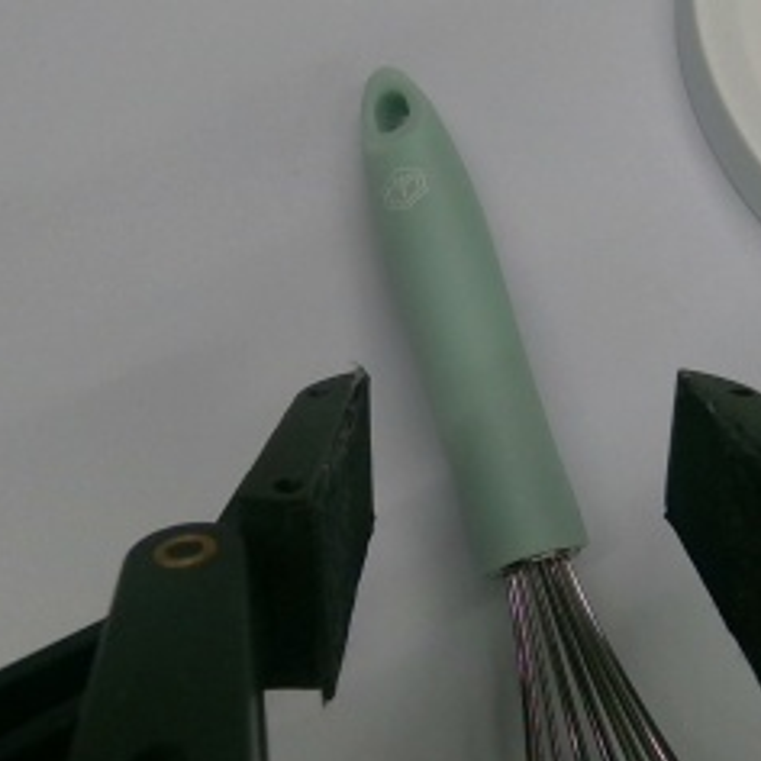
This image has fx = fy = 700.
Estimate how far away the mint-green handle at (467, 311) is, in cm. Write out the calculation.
Physical size ≈ 2.2 cm
Endpoints: (410, 329), (509, 299)
Apparent size = √((509 − 410)² + (329 − 299)²) = 103 px
Depth = focal length × physical size ÷ apparent size = 700 × 2.2 ÷ 103 = 15.0 cm
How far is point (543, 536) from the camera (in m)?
0.127
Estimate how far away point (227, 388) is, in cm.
16.4
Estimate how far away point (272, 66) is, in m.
0.192
